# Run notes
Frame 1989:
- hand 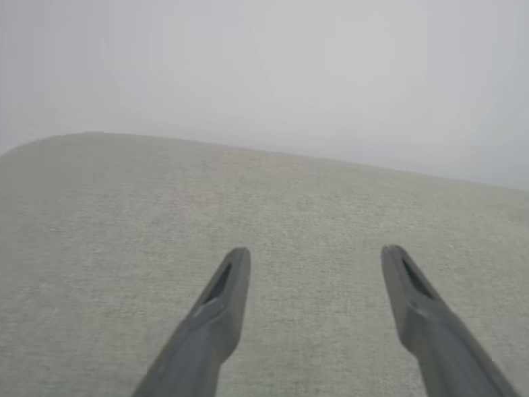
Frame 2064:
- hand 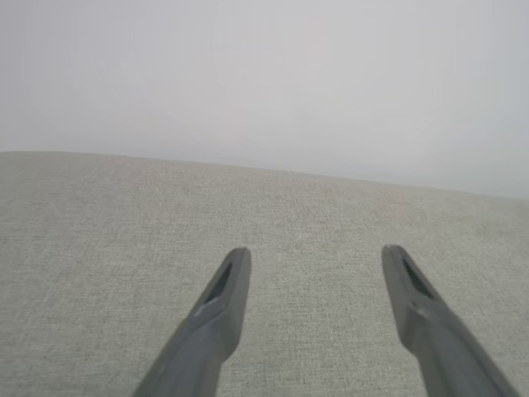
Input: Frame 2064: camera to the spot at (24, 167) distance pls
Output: 35.6 centimetres
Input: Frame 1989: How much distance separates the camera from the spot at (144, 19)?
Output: 49.8 centimetres
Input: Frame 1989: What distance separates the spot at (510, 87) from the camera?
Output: 50.2 centimetres
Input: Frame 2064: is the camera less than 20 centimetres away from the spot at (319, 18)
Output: no
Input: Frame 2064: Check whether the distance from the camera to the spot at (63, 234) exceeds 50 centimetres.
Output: no
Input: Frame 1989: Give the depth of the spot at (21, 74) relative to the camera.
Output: 55.8 centimetres
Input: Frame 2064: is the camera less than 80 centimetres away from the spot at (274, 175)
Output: yes
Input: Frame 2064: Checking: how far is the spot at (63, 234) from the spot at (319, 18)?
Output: 39.2 centimetres
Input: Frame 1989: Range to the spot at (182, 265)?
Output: 24.1 centimetres
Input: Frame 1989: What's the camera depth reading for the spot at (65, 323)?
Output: 20.3 centimetres
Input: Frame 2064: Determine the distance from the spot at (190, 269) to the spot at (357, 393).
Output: 13.6 centimetres
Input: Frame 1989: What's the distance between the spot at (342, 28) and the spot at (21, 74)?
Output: 49.8 centimetres
